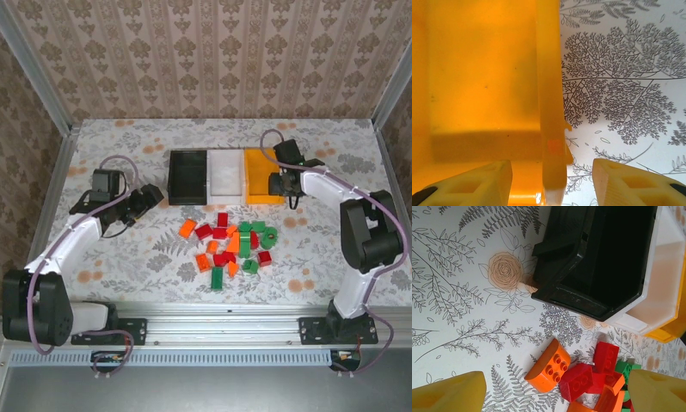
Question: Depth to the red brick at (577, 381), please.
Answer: 24.4 cm

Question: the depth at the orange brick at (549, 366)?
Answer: 21.7 cm

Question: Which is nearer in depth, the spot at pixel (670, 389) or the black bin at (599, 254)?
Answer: the spot at pixel (670, 389)

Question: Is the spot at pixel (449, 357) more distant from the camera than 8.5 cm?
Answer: yes

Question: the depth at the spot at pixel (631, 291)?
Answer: 22.8 cm

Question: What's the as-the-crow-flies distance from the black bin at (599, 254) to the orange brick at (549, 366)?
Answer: 18.0 cm

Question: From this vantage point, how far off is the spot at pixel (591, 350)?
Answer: 29.3 cm

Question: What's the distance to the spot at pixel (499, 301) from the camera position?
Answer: 19.6 cm

